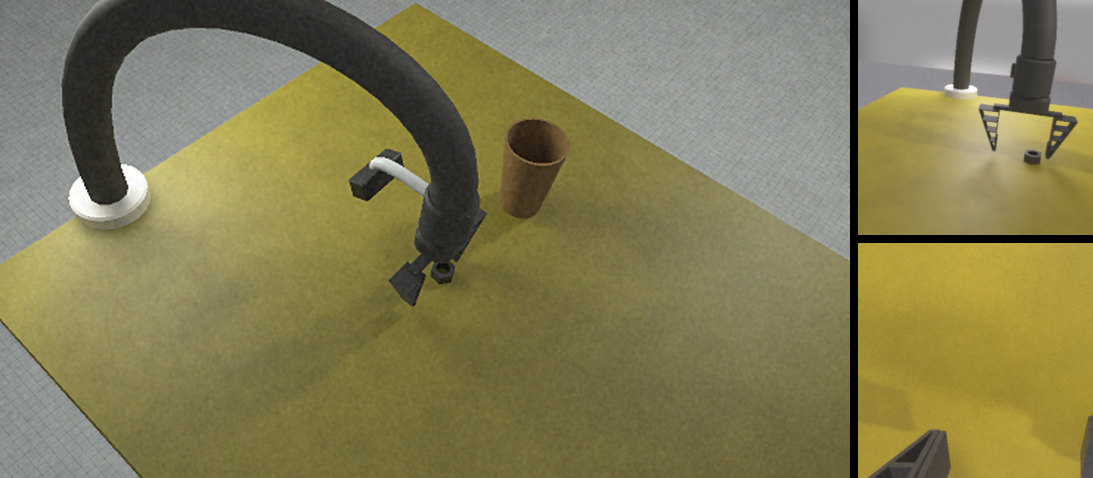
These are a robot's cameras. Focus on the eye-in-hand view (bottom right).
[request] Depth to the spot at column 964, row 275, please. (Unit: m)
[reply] About 0.116 m.
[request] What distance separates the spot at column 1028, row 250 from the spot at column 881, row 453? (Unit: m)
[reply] About 0.098 m.
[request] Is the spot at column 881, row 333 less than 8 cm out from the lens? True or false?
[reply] False.
